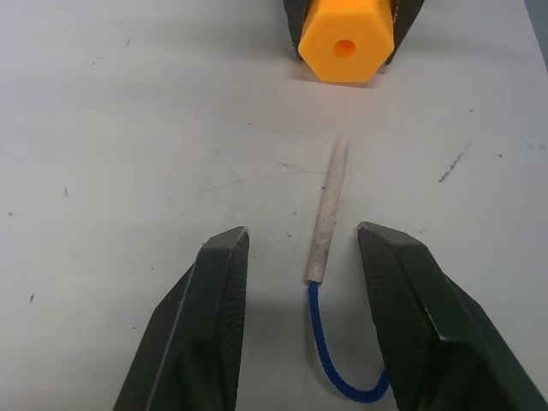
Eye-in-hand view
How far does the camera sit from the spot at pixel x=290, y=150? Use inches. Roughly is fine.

5 in.

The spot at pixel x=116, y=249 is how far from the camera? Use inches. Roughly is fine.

4 in.

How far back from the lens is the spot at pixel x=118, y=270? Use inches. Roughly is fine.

4 in.

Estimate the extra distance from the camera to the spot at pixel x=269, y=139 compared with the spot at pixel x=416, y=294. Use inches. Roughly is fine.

2 in.

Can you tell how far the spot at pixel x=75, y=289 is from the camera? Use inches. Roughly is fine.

4 in.

